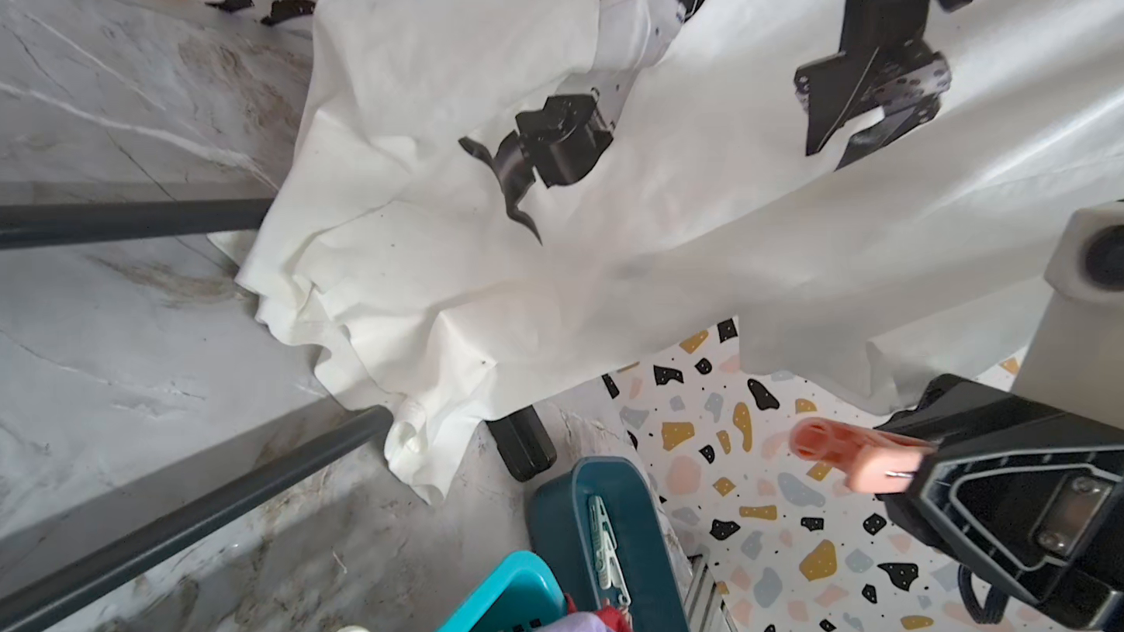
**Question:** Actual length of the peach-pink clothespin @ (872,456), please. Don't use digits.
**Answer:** Forty millimetres.

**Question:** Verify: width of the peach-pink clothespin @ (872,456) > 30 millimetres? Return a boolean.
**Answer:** False

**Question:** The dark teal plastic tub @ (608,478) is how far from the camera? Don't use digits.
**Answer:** Five hundred eighty millimetres.

